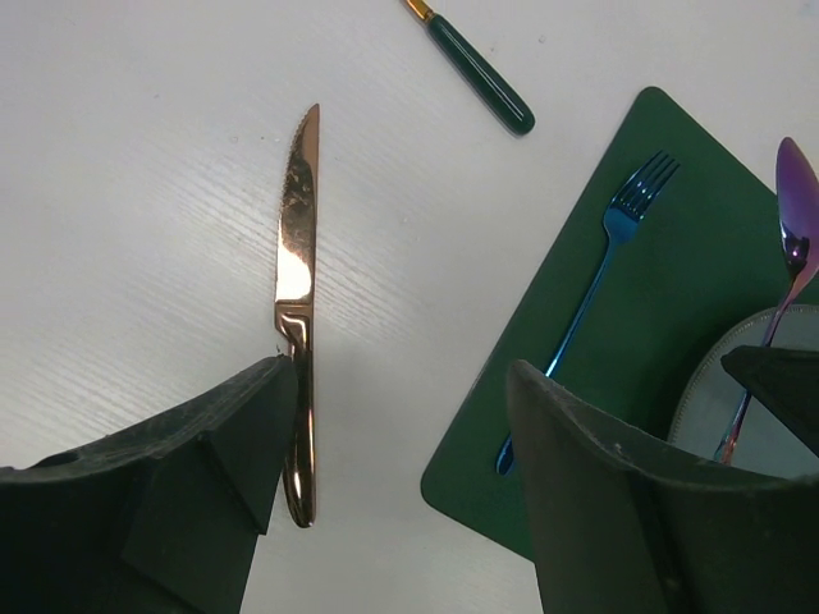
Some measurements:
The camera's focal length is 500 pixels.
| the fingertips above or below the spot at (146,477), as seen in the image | Above. |
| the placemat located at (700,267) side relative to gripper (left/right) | Right. |
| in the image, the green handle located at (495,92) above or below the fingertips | Above. |
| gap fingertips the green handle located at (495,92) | 0.201 meters. |
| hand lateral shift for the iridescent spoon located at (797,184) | Right: 0.172 meters. |
